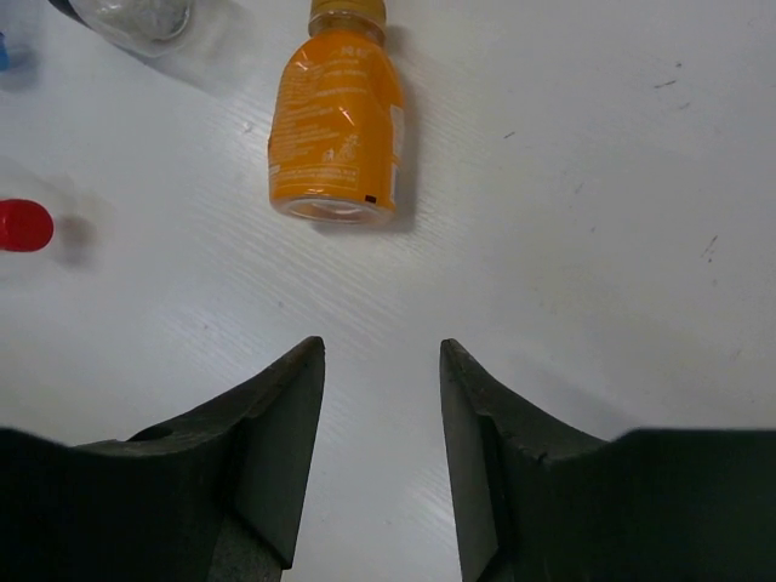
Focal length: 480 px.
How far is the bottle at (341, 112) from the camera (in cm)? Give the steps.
True span ≈ 6.3 cm
Opposite edges: (275, 112), (403, 112)
Apparent span = 403 - 275 = 128 px
Distance = focal length × true span / apparent span = 480 × 6.3 / 128 = 23.6 cm
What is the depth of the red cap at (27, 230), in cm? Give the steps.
True span ≈ 3.0 cm
Opposite edges: (27, 200), (27, 251)
Apparent span = 251 - 200 = 51 px
Distance = focal length × true span / apparent span = 480 × 3.0 / 51 = 28.2 cm
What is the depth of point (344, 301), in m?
0.274
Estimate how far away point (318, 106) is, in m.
0.222
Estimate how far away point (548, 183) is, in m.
0.252
